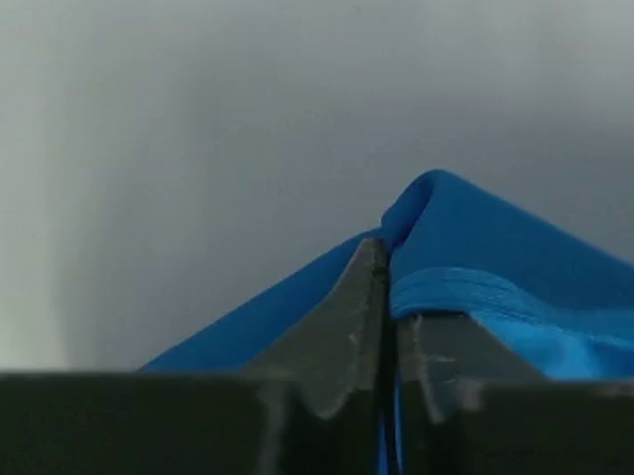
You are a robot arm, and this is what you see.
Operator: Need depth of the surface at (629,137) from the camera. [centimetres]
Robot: Roughly 23.0 cm
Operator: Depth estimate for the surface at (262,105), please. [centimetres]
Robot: Roughly 23.0 cm
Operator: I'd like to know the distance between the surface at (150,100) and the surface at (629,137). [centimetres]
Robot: Roughly 16.3 cm
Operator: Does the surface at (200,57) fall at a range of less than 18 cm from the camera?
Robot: No
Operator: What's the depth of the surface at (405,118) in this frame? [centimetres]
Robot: Roughly 23.0 cm
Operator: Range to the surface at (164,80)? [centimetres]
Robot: Roughly 23.0 cm
